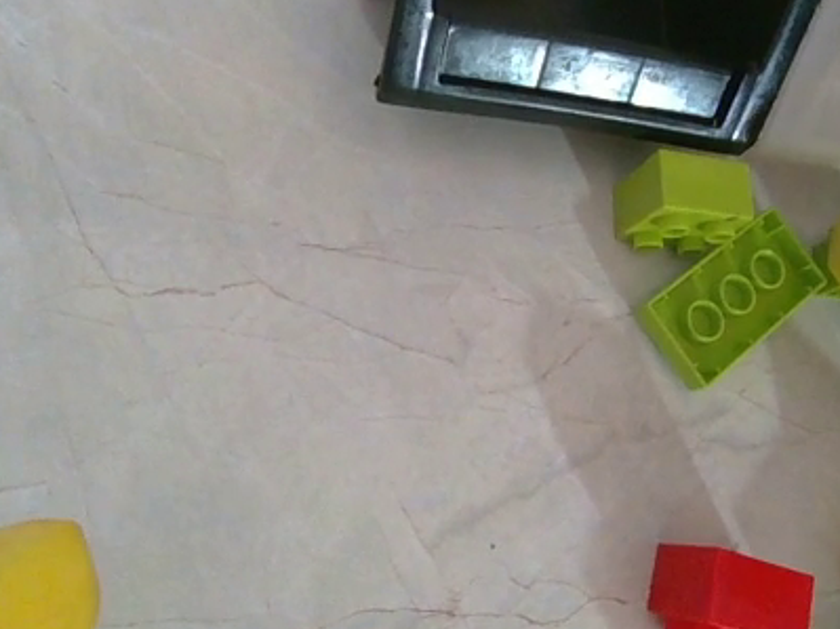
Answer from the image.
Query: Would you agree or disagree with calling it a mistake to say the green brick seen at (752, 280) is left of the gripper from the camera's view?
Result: agree
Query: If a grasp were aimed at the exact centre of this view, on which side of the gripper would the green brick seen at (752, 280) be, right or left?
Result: right
